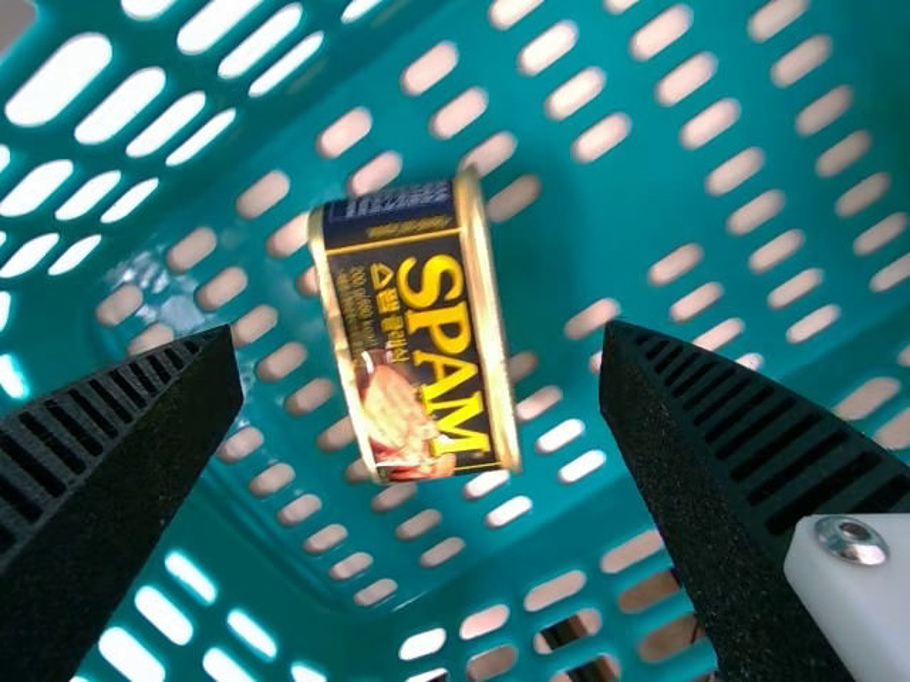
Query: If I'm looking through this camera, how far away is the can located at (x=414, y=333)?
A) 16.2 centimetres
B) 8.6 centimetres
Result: A)
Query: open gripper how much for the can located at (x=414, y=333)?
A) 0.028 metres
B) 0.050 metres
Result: B)
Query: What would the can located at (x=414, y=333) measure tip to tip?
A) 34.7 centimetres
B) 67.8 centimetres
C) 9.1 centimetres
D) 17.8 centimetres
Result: C)
